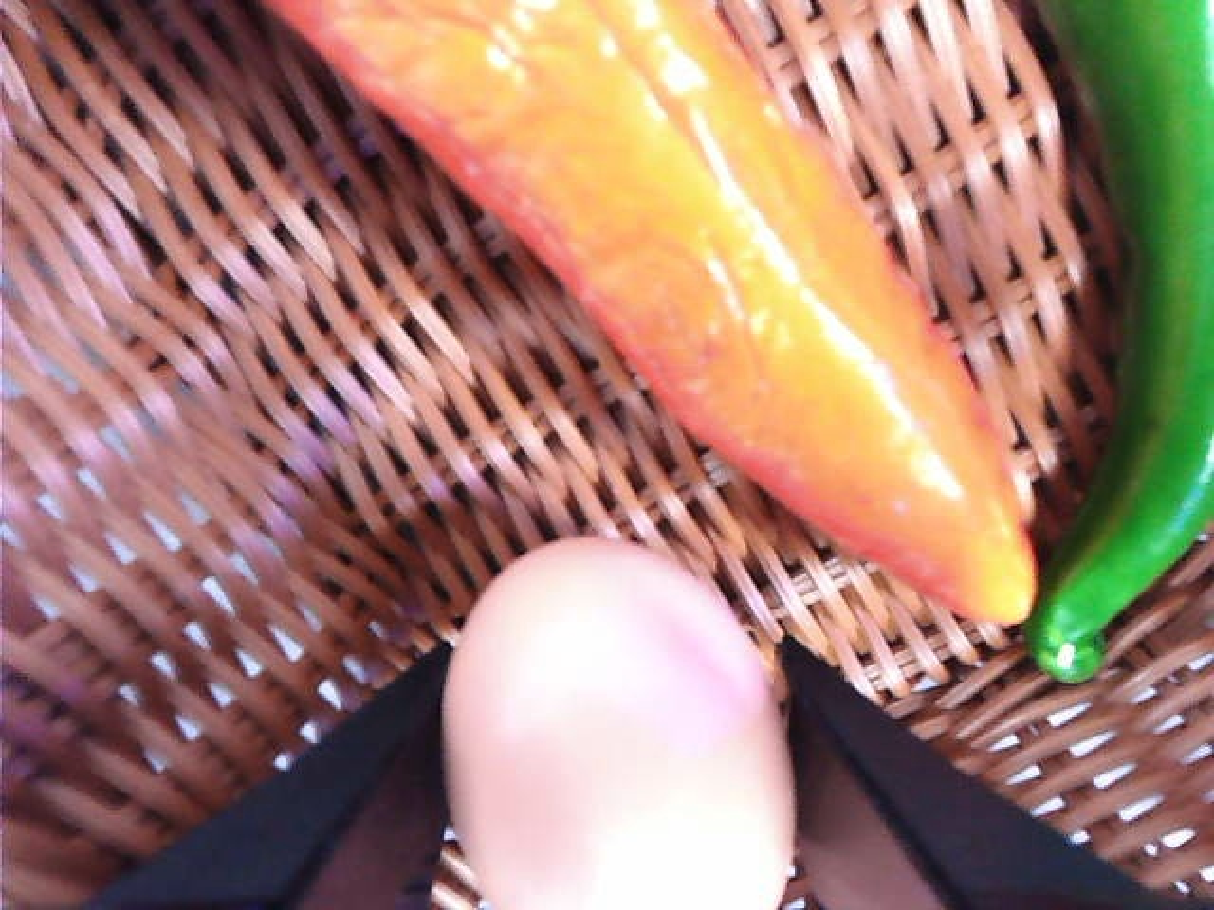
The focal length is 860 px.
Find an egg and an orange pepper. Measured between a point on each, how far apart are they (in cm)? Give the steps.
Egg: pixel (617, 742), depth ≈ 9.1 cm
Orange pepper: pixel (721, 285), depth ≈ 9.0 cm
Gap across the image ≈ 4.9 cm
Depth gap = 9.1 - 9.0 = 0.1 cm
Straight-line distance = sqrt(gap across the image^2 + depth gap^2) = sqrt(4.9^2 + 0.1^2) = 4.9 cm
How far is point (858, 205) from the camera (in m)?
0.099
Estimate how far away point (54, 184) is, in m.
0.109
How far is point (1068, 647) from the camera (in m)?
0.124
